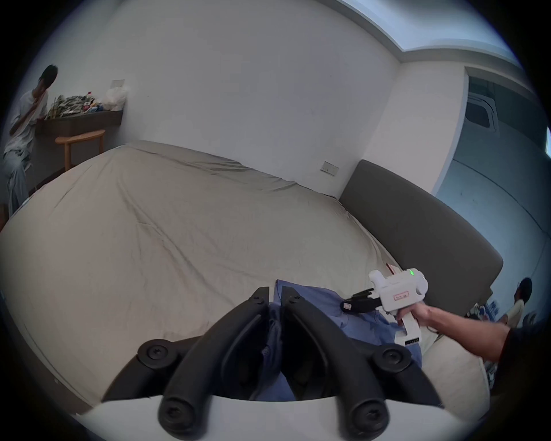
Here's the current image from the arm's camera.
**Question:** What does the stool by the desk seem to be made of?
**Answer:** The stool seems to be made of wood.

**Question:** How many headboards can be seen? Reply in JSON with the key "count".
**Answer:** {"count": 1}

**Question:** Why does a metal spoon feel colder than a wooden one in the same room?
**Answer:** Metal conducts heat away from your hand faster than wood does.

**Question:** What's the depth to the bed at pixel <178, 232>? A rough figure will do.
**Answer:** Approximately 418 millimeters.

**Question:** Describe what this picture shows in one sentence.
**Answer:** A fisheye view from a black gripper shows a bed with a pale sheet and some blue fabric on it, a hand on the right holding a white device with black jaws, and a person near a cluttered desk in the far corner.

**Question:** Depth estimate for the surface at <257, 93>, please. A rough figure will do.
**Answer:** The camera is 998 millimeters from the surface at <257, 93>.

